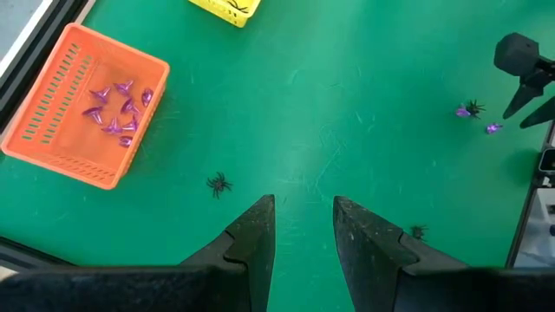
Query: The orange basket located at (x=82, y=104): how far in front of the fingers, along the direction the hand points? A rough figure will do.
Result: 24 centimetres.
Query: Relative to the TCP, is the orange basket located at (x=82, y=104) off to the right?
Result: No.
